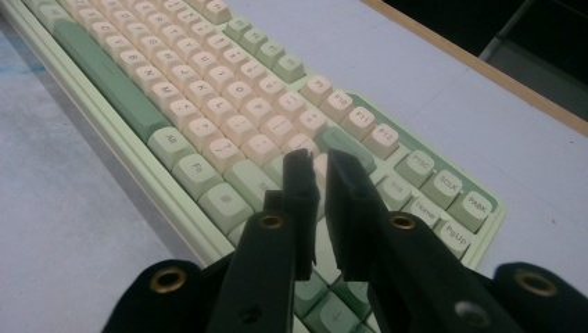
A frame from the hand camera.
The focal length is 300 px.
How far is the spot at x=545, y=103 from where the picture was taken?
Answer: It's 39.4 cm away.
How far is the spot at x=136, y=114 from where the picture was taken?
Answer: It's 16.7 cm away.
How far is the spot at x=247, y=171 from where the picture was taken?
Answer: It's 15.7 cm away.
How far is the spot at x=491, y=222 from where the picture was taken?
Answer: It's 17.5 cm away.
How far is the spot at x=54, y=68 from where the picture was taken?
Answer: It's 19.2 cm away.
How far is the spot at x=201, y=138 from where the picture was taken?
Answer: It's 16.5 cm away.
